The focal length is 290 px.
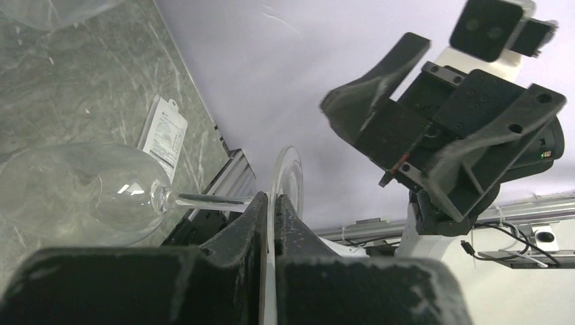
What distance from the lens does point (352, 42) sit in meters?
0.555

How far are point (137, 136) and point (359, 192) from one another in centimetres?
50.2

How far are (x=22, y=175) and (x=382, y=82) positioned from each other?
0.351 m

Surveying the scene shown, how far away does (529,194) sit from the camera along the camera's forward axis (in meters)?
0.637

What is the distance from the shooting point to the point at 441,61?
0.810 feet

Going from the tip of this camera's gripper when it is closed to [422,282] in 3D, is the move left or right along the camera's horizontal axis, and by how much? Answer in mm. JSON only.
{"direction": "right", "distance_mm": 21}

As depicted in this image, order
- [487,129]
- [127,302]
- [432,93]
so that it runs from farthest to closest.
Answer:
1. [432,93]
2. [487,129]
3. [127,302]

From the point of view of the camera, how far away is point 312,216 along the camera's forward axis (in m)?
0.783

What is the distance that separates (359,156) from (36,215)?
567mm

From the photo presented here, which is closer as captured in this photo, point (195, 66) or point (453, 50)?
point (453, 50)

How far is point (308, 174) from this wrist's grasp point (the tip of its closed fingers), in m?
0.576

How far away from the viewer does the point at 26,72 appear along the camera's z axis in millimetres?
317

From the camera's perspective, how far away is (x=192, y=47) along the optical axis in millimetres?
627

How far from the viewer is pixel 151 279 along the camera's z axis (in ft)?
0.106

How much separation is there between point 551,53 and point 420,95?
0.461 m

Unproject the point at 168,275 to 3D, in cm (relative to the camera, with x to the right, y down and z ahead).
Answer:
(-1.3, 1.3, 3.3)

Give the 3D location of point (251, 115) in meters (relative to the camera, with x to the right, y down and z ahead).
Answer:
(-0.082, -0.113, 0.679)

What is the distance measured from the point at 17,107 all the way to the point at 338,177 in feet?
1.904

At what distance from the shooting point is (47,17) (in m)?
0.351

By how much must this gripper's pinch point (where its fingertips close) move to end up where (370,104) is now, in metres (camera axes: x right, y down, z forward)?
(0.066, -0.060, 0.060)

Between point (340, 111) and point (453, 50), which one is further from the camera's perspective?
point (453, 50)

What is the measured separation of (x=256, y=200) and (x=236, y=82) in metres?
0.561

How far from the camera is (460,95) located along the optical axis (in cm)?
21.7

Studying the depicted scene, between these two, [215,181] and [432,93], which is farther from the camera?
[215,181]

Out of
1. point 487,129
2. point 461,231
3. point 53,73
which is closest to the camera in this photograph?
point 487,129

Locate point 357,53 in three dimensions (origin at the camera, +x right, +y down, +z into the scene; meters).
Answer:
(0.136, -0.214, 0.564)

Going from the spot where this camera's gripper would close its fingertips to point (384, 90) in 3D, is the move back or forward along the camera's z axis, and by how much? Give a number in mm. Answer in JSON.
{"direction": "forward", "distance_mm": 61}
